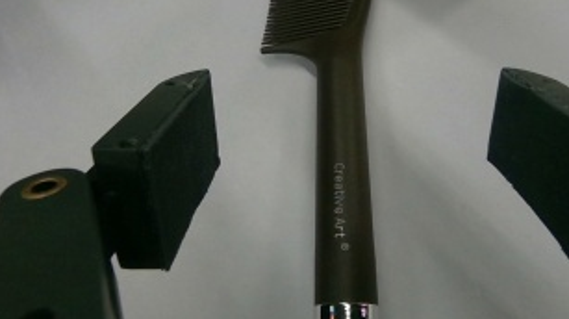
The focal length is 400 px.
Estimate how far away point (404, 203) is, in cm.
14.3
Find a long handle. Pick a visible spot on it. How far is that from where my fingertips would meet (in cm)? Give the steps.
Where the fingertips would meet: at (357, 127), depth ≈ 11.2 cm
Long handle: at (347, 284), depth ≈ 11.4 cm
Forward = object depth - fingertip depth = 11.4 - 11.2 = 0.2 cm
Right of the fingertips ≈ -0.3 cm
Down from the fingertips ≈ 4.5 cm
Straight-line distance = √(forward² + right² + down²) = √(0.2² + (-0.3)² + 4.5²) = 4.5 cm
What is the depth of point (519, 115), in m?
0.092
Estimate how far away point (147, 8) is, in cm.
21.5
